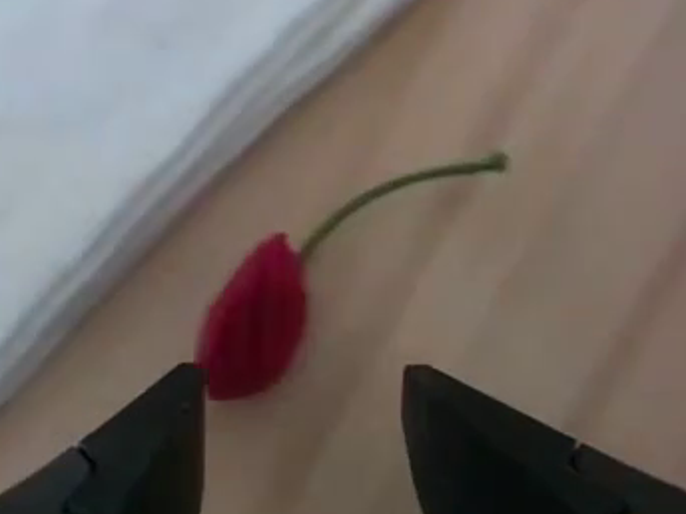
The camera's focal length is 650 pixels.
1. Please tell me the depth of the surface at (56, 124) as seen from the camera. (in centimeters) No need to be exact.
Approximately 12 cm.
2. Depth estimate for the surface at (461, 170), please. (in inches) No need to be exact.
Its depth is about 5 in.
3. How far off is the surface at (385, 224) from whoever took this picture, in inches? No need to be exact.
Approximately 5 in.
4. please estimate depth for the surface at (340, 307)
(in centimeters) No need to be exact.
Looks like 12 cm.
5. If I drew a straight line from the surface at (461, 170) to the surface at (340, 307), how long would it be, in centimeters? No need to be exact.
Just about 4 cm.
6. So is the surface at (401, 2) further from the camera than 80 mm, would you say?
yes
